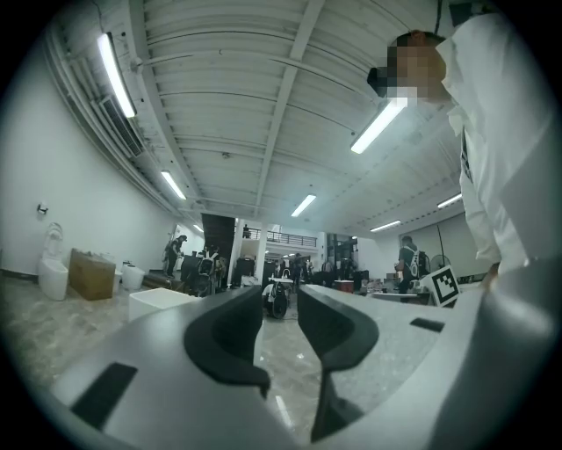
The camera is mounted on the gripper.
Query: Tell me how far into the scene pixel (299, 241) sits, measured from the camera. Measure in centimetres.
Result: 578.1 centimetres.
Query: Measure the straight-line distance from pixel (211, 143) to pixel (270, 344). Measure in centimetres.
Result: 332.5 centimetres.
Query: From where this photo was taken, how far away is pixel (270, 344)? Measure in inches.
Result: 62.1 inches.
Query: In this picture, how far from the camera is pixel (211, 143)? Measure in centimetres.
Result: 188.5 centimetres.
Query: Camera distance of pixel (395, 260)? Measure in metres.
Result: 4.335 metres.
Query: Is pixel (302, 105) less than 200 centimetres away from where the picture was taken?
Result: Yes.
